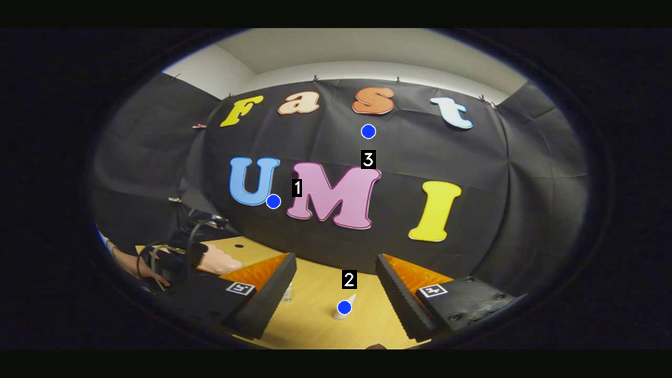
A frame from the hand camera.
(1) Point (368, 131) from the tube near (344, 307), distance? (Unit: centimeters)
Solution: 73.2
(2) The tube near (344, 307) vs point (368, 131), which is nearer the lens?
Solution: tube near (344, 307)
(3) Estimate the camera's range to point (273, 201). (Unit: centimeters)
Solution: 75.3
